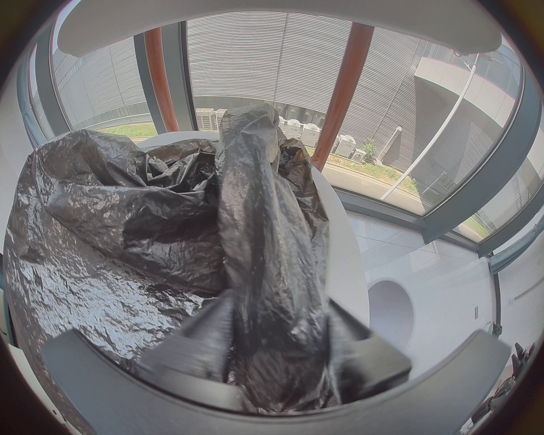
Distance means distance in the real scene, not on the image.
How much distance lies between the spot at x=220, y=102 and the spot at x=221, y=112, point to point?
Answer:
~1.7 inches.
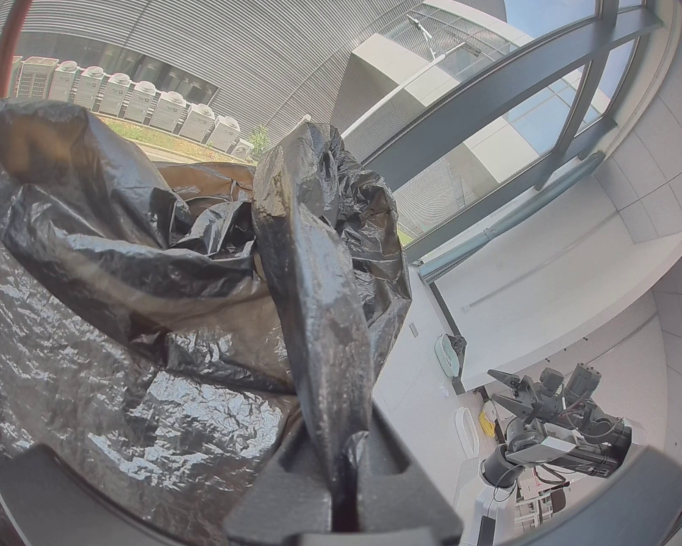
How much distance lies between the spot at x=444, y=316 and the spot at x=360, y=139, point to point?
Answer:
~101.6 inches.
